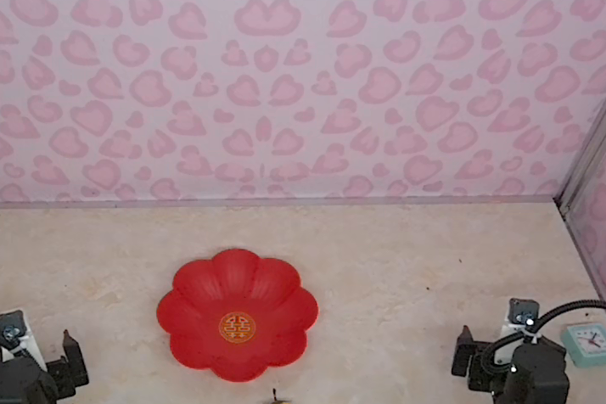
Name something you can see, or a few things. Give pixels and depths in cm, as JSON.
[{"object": "mint green alarm clock", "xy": [588, 345], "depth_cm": 100.1}]
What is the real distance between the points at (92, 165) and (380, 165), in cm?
55.0
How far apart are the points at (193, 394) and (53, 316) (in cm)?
28.1
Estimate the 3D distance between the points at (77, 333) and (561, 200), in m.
0.96
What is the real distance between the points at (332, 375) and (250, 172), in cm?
42.7
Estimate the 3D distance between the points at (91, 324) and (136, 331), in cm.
8.4
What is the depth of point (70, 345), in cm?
85.4
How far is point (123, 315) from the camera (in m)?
1.07
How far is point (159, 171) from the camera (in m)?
1.21
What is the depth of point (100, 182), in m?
1.23
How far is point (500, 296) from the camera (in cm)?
109.6
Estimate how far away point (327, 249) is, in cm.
116.1
